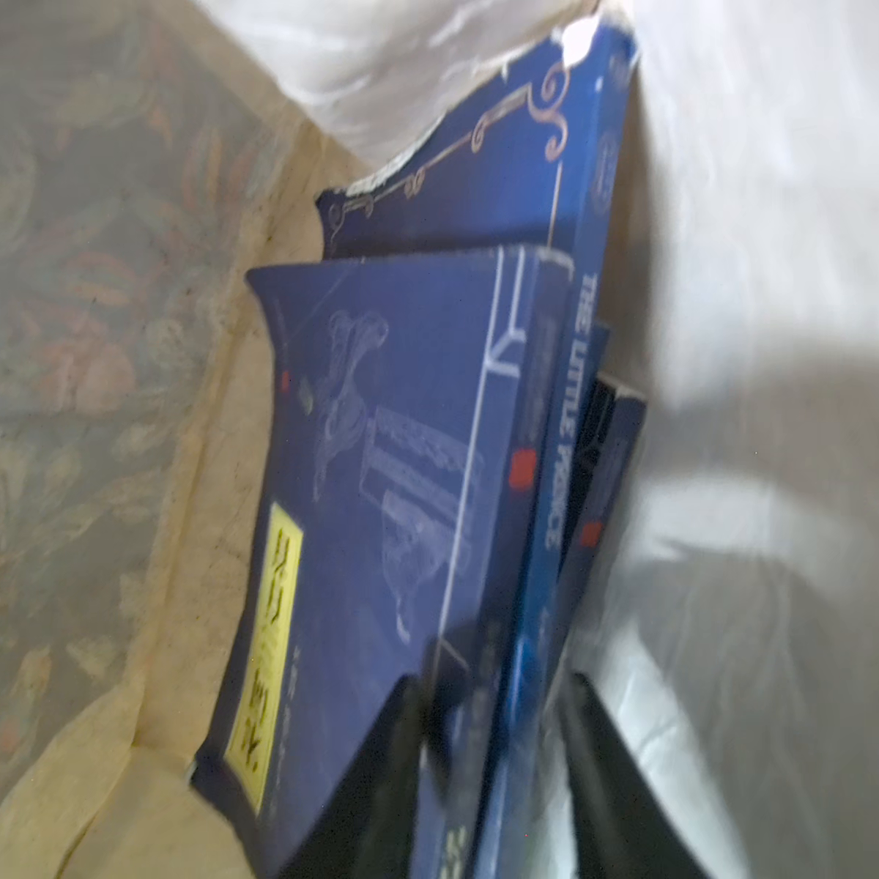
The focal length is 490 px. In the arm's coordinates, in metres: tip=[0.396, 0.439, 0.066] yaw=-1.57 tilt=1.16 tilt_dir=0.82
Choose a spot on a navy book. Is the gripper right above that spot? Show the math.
Navy book: pixel (412, 343)
Going straight down, the gripper lands at: (499, 710)
Error right in the image ≈ -0.012 m
Error up in the image ≈ 0.071 m
Image right, in the arm's axes = (cos(yaw), sin(yaw)) = (cos(-1.57), sin(-1.57)) = (0.001, -1.000)
Image up, in the arm's axes = (-sin(yaw), cos(yaw)) = (1.000, 0.001)
Move = error right × image right + error up × image up = -0.012 × (0.001, -1.000) + 0.071 × (1.000, 0.001) = (0.071, 0.012) m
Goal = tip + move = (0.396, 0.439) + (0.071, 0.012) = (0.467, 0.451) m
Length of the move = √(0.071² + 0.012²) = 0.072 m
Lined up (within 0.02 m)? 0.072 ≥ 0.02, so no
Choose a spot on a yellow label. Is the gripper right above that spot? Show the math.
Yellow label: pixel (256, 718)
Going straight down, the gripper lands at: (499, 710)
Error right in the image ≈ -0.109 m
Error up in the image ≈ -0.025 m
Image right, in the arm's axes = (cos(yaw), sin(yaw)) = (cos(-1.57), sin(-1.57)) = (0.001, -1.000)
Image up, in the arm's axes = (-sin(yaw), cos(yaw)) = (1.000, 0.001)
Move = error right × image right + error up × image up = -0.109 × (0.001, -1.000) + (-0.025) × (1.000, 0.001) = (-0.025, 0.109) m
Goal = tip + move = (0.396, 0.439) + (-0.025, 0.109) = (0.371, 0.548) m
Length of the move = √((-0.025)² + 0.109²) = 0.112 m
Lined up (within 0.02 m)? 0.112 ≥ 0.02, so no
